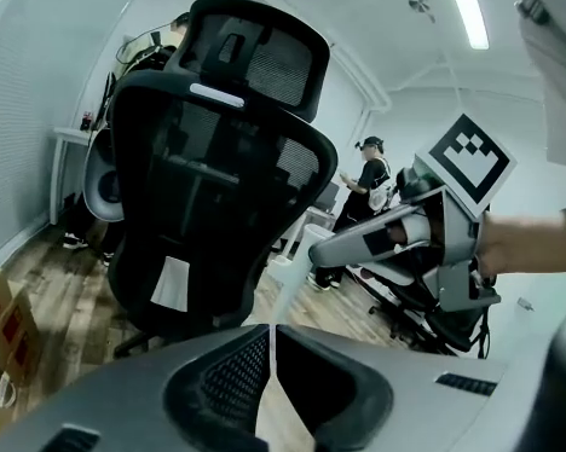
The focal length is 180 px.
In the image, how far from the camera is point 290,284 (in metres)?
0.202

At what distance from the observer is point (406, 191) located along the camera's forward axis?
0.149 metres

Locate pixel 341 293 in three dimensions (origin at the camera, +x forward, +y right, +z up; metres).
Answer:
(2.219, 0.761, -0.864)

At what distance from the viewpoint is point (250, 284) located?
0.541 m

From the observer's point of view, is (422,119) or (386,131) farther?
(386,131)

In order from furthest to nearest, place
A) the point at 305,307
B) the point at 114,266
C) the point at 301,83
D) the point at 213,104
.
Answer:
1. the point at 305,307
2. the point at 114,266
3. the point at 301,83
4. the point at 213,104

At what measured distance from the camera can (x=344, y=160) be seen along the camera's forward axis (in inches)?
115.91

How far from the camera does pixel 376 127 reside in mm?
2820

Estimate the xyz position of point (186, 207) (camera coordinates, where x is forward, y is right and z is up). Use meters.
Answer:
(0.353, -0.199, 0.040)

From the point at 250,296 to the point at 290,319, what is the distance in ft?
3.065

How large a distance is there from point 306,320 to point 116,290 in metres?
1.351

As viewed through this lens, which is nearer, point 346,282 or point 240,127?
point 240,127

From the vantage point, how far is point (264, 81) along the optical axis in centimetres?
27.2

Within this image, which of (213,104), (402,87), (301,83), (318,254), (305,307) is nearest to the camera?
(318,254)

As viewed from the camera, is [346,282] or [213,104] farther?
[346,282]

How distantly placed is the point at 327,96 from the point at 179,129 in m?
2.772

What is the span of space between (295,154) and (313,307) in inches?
63.62

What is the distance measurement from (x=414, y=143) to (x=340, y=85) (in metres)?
1.403

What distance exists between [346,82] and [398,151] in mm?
1331

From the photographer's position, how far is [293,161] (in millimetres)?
344

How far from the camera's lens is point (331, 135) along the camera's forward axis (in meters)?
2.641

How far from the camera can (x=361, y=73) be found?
2.123 metres

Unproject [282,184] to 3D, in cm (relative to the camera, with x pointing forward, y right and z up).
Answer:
(36.6, -0.1, 8.5)
